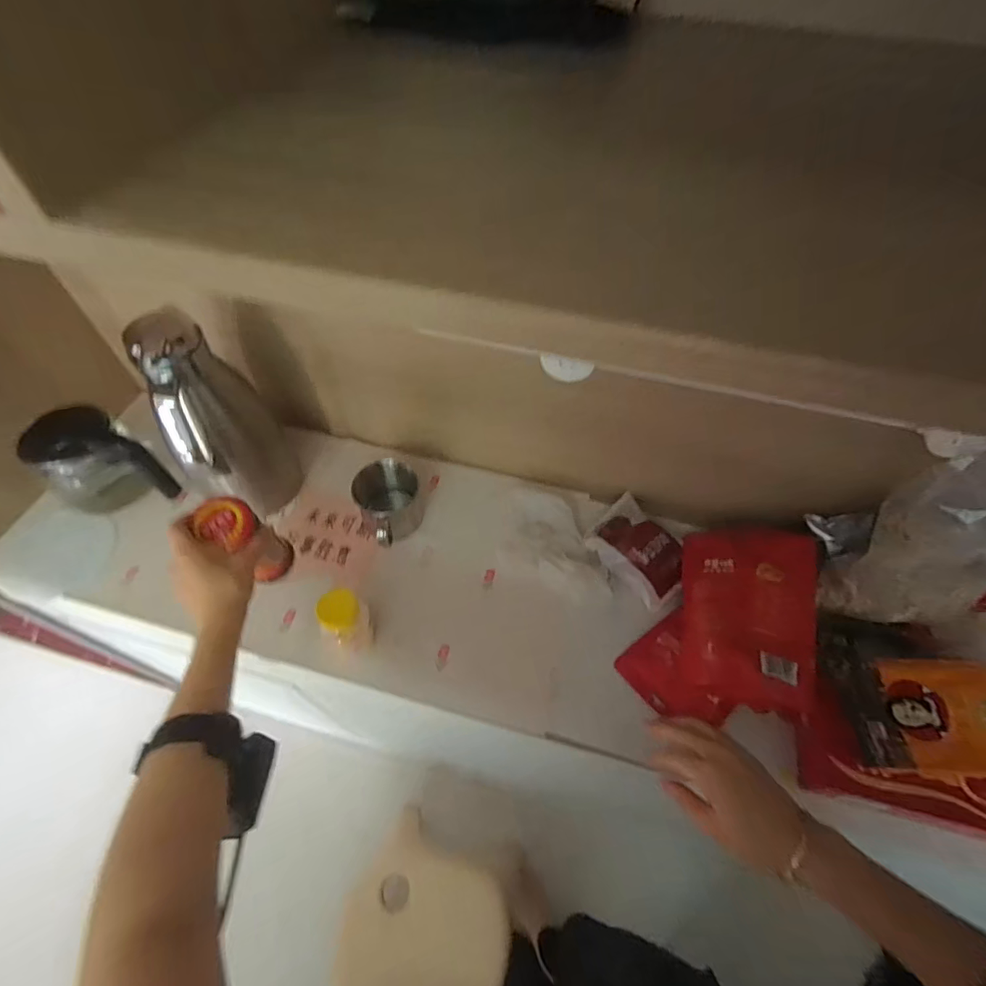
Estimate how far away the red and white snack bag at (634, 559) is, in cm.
68.8
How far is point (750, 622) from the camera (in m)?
0.606
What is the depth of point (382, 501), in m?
0.644
